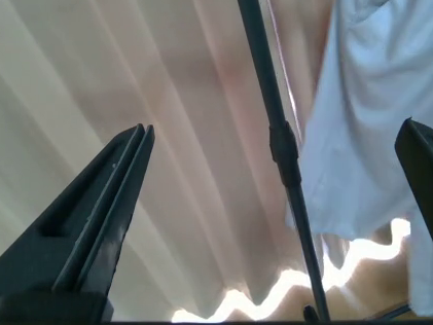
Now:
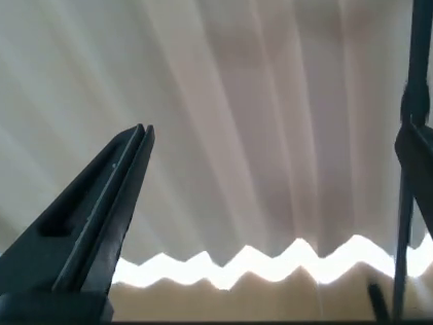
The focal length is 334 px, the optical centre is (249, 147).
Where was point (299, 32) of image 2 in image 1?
[175, 81]
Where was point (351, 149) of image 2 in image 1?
[256, 186]
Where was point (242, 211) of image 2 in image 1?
[161, 273]
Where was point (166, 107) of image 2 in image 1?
[46, 180]
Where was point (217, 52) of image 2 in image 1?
[92, 114]
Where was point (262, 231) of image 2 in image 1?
[189, 291]
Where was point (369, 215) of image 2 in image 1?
[292, 245]
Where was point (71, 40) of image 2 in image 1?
out of view
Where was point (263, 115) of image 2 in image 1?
[159, 169]
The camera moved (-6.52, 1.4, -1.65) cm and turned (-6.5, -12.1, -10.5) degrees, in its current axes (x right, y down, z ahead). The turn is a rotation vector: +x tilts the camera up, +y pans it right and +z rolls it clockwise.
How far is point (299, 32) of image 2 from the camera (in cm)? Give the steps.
Same point in image 1: (175, 81)
Lens distortion: small
With the camera's turn undone = (175, 81) rotated by (6.5, 12.1, 10.5) degrees = (262, 36)
Shift in x = 262 - 299 = -37 px
Pixels from centre = 262 - 249 = 13 px
Depth = (focal length · move right - pixels from centre · move ahead) / shift = (334 · (-6.52) - 13 · (-1.65)) / (-37) = (-2177.68 - (-21.45)) / (-37) = -2156.23 / (-37) = 58.3 cm
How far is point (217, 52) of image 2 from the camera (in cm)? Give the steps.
Same point in image 1: (92, 114)
Lens distortion: small
With the camera's turn undone = (92, 114) rotated by (6.5, 12.1, 10.5) degrees = (180, 58)
Shift in x = 180 - 217 = -37 px
Pixels from centre = 180 - 249 = -69 px
Depth = (focal length · move right - pixels from centre · move ahead) / shift = (334 · (-6.52) - (-69) · (-1.65)) / (-37) = (-2177.68 - 113.85) / (-37) = -2291.53 / (-37) = 61.9 cm
